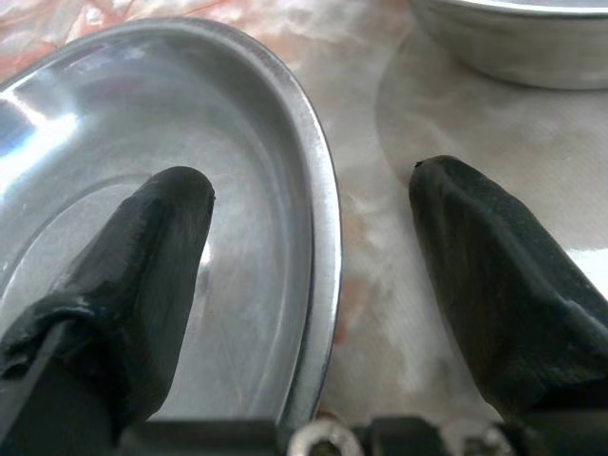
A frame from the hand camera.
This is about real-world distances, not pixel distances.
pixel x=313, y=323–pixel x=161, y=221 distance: 3 cm
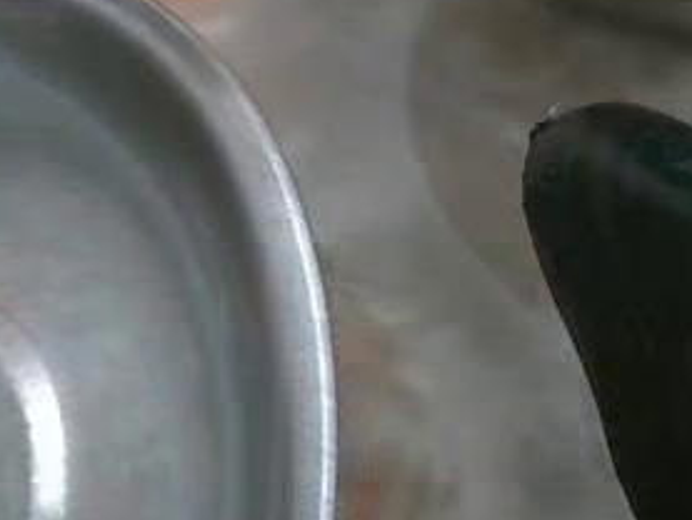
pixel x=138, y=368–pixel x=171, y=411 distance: 1 cm
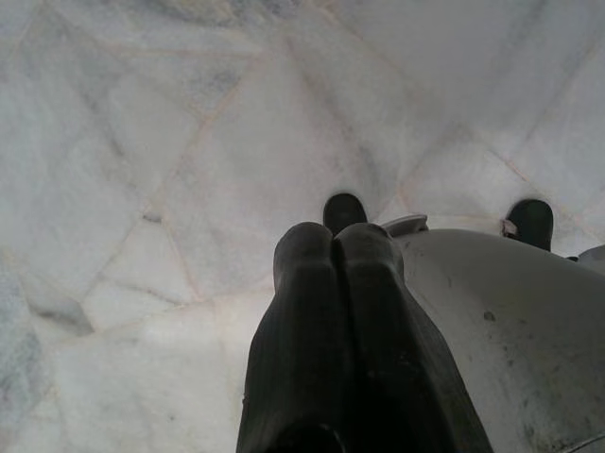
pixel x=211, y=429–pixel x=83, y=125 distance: 55 cm
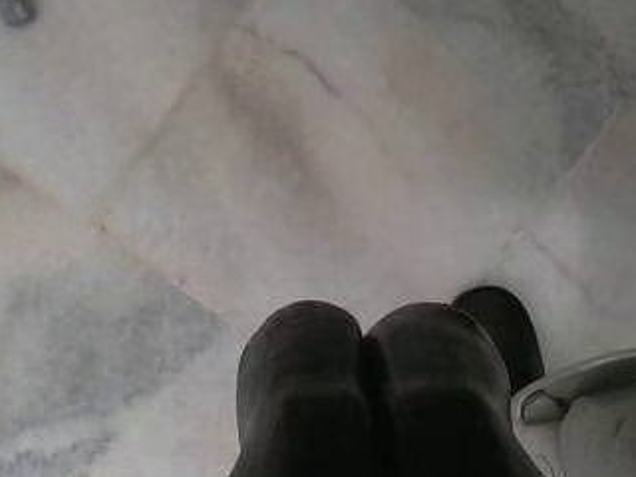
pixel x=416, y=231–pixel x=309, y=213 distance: 8 cm
